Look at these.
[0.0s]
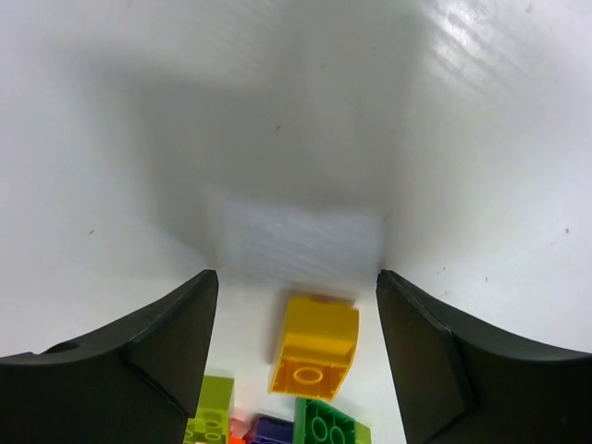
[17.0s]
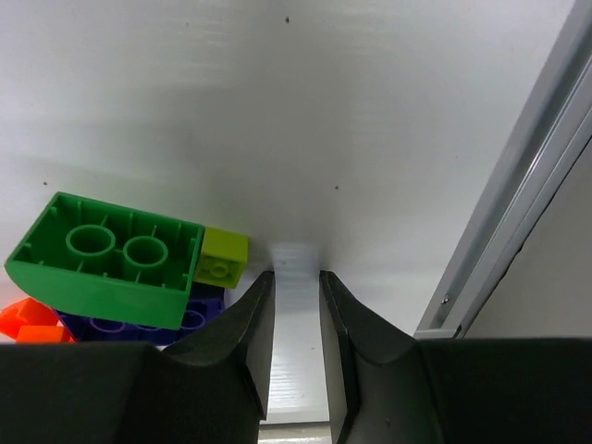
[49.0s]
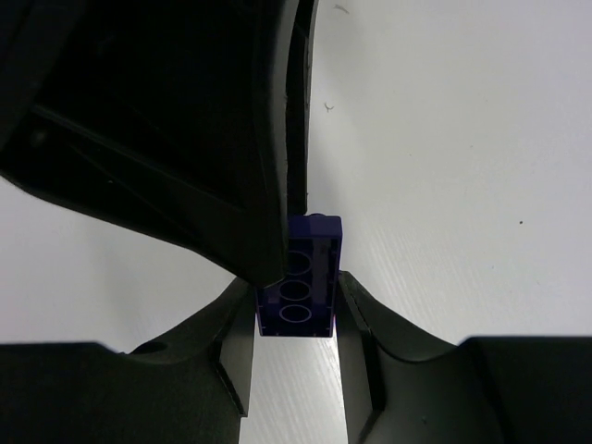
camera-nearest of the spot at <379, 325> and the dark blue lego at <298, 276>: spot at <379, 325>
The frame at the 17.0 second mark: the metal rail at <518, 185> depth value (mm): 146
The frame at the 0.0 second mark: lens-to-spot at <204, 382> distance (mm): 206
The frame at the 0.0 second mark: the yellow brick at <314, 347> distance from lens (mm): 155
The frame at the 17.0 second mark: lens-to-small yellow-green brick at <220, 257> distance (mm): 124
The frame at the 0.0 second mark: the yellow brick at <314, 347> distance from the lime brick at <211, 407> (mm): 83
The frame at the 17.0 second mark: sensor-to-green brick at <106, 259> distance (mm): 108
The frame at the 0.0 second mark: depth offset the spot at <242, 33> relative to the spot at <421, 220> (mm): -36
